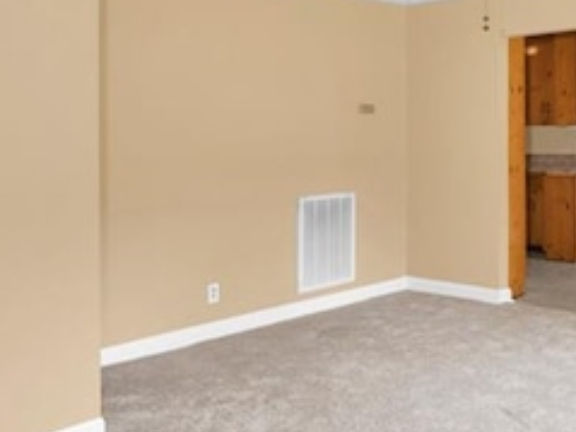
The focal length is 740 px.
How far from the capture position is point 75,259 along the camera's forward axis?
3.36 meters

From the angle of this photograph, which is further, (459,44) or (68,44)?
(459,44)

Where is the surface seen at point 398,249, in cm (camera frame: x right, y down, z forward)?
(93, 27, 605)

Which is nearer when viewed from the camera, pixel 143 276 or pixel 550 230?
pixel 143 276

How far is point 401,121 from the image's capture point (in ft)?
19.7

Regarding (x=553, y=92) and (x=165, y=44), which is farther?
(x=553, y=92)

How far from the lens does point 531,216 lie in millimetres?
7615

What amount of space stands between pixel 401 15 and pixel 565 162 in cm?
288

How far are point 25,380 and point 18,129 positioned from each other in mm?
991

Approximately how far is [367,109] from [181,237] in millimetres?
1813

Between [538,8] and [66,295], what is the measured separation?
3630mm

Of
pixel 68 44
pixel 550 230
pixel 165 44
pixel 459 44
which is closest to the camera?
pixel 68 44

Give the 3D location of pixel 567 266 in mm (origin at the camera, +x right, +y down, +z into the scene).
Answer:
(2753, 502, 6978)

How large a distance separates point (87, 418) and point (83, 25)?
5.41ft

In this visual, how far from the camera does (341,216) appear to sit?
18.5ft

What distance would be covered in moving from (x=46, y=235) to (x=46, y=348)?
46cm

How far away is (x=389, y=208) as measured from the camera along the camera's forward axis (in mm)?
5971

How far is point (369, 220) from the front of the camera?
5.84 m

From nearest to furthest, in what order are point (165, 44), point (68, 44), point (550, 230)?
point (68, 44) < point (165, 44) < point (550, 230)

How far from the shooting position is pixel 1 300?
3191mm

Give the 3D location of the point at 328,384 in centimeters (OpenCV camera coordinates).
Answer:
(24, 86, 393)

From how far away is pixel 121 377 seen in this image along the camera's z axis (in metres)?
4.29

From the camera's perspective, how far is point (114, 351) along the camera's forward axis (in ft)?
15.1
